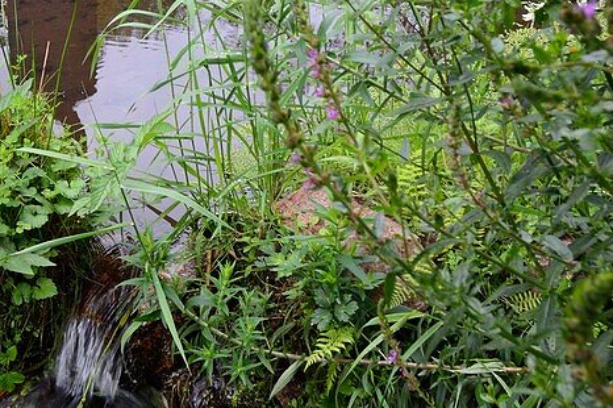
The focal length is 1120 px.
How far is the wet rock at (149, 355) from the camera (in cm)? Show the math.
Edge pixels: (154, 321), (154, 388)
Actual size ≈ 12.7 cm
Size in the image = 388 - 321 = 67 px
Distance = focal length * actual size / size in the image = 1120 * 12.7 / 67 = 212.3 cm
